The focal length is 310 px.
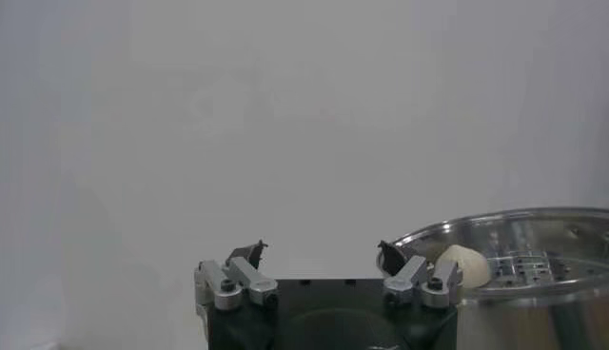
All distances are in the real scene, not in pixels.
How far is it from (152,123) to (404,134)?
52.5cm

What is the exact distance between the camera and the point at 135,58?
1.963 feet

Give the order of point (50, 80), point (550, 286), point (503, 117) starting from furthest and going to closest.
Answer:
point (503, 117) > point (50, 80) > point (550, 286)

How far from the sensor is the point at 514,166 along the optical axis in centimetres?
73.7

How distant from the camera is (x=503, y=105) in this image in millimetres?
739

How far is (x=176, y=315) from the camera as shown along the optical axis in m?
0.636

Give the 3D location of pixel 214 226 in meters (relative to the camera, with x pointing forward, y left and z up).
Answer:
(0.639, 0.183, -0.095)

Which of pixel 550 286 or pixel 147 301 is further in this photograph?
pixel 147 301

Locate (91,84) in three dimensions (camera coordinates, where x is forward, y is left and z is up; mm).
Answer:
(593, 405, 183)

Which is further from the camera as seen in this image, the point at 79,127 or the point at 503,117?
the point at 503,117

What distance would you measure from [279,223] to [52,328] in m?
0.488

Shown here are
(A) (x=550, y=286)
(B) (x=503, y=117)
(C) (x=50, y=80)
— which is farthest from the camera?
(B) (x=503, y=117)

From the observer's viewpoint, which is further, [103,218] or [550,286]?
[103,218]

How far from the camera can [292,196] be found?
0.658 metres

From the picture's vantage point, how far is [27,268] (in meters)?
0.600

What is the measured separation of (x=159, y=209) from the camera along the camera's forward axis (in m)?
0.624

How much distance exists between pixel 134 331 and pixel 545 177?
982 mm

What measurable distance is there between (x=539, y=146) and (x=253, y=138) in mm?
680

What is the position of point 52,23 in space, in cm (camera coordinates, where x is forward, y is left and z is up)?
(58.0, 46.9, 29.2)

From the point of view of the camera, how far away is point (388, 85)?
0.676 meters

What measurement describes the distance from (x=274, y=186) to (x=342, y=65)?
292mm

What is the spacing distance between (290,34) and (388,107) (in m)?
0.257

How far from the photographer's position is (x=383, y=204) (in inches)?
27.01
